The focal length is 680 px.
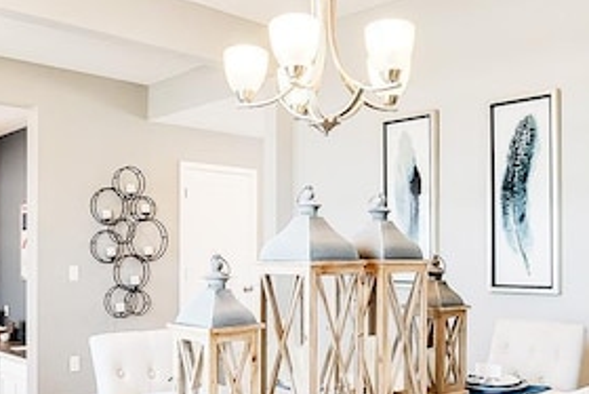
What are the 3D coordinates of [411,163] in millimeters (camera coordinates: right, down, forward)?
(645, -177, 3802)

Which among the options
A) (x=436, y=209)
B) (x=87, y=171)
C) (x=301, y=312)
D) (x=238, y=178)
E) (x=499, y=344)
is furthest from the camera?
(x=238, y=178)

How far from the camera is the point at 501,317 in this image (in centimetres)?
339

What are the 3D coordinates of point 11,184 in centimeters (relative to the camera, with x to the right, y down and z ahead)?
(-267, -10, 643)

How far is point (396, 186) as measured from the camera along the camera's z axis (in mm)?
3862

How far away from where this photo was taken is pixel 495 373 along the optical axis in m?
2.37

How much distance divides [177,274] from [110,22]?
9.46ft

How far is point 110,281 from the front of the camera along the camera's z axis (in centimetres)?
558

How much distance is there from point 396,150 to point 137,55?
2.15 m

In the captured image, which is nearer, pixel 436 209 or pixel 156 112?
pixel 436 209

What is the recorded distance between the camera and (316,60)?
2.12 m

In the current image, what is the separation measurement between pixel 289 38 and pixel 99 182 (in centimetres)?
390

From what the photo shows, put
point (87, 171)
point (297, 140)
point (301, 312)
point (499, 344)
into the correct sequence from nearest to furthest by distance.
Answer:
1. point (301, 312)
2. point (499, 344)
3. point (297, 140)
4. point (87, 171)

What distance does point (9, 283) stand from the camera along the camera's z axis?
638 cm

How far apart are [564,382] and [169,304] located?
3973 millimetres

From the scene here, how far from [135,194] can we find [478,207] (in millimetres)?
3214

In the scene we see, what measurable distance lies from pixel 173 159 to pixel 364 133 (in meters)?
2.50

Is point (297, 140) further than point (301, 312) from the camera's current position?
Yes

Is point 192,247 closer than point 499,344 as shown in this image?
No

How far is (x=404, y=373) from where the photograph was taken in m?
1.94

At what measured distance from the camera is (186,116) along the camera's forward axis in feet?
18.8

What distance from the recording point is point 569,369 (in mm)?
2609

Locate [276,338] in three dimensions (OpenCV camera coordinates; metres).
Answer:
(-0.05, 0.36, 1.69)
